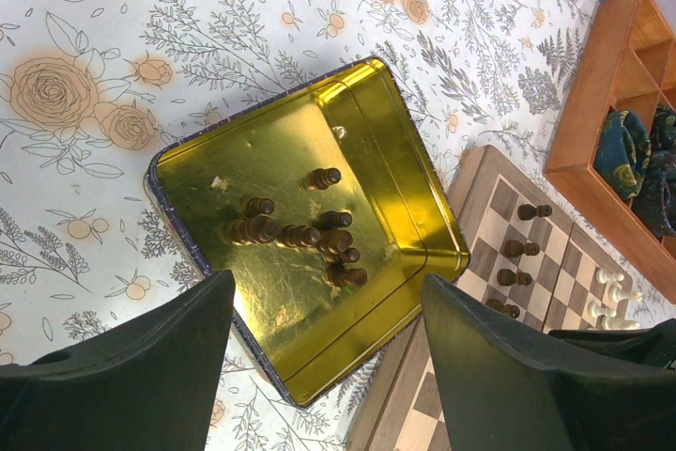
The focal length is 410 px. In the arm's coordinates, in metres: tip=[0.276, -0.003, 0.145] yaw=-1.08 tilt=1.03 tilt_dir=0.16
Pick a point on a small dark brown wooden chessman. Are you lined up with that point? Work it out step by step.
Small dark brown wooden chessman: at (530, 211)
Going straight down, the gripper lands at: (232, 270)
Error right in the picture ≈ 0.264 m
Error up in the picture ≈ 0.052 m
Picture right, in the arm's axes = (cos(yaw), sin(yaw)) = (cos(-1.08), sin(-1.08)) = (0.471, -0.882)
Picture up, in the arm's axes = (-sin(yaw), cos(yaw)) = (0.882, 0.471)
Move = error right * picture right + error up * picture up = 0.264 * (0.471, -0.882) + 0.052 * (0.882, 0.471) = (0.170, -0.208) m
Goal = tip + move = (0.276, -0.003) + (0.170, -0.208) = (0.446, -0.211) m
Length of the move = sqrt(0.170^2 + (-0.208)^2) = 0.269 m
Lined up (within 0.02 m)? 0.269 >= 0.02, so no
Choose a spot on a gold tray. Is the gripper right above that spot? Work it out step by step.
Gold tray: at (314, 328)
Going straight down, the gripper lands at: (232, 270)
Error right in the picture ≈ 0.060 m
Error up in the picture ≈ -0.042 m
Picture right, in the arm's axes = (cos(yaw), sin(yaw)) = (cos(-1.08), sin(-1.08)) = (0.471, -0.882)
Picture up, in the arm's axes = (-sin(yaw), cos(yaw)) = (0.882, 0.471)
Move = error right * picture right + error up * picture up = 0.060 * (0.471, -0.882) + (-0.042) * (0.882, 0.471) = (-0.009, -0.073) m
Goal = tip + move = (0.276, -0.003) + (-0.009, -0.073) = (0.267, -0.076) m
Length of the move = sqrt((-0.009)^2 + (-0.073)^2) = 0.074 m
Lined up (within 0.02 m)? 0.074 >= 0.02, so no
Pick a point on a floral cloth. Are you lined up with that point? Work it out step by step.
Floral cloth: at (80, 80)
Going straight down, the gripper lands at: (232, 270)
Error right in the picture ≈ -0.092 m
Error up in the picture ≈ 0.109 m
Picture right, in the arm's axes = (cos(yaw), sin(yaw)) = (cos(-1.08), sin(-1.08)) = (0.471, -0.882)
Picture up, in the arm's axes = (-sin(yaw), cos(yaw)) = (0.882, 0.471)
Move = error right * picture right + error up * picture up = -0.092 * (0.471, -0.882) + 0.109 * (0.882, 0.471) = (0.053, 0.132) m
Goal = tip + move = (0.276, -0.003) + (0.053, 0.132) = (0.329, 0.129) m
Length of the move = sqrt(0.053^2 + 0.132^2) = 0.142 m
Lined up (within 0.02 m)? 0.142 >= 0.02, so no
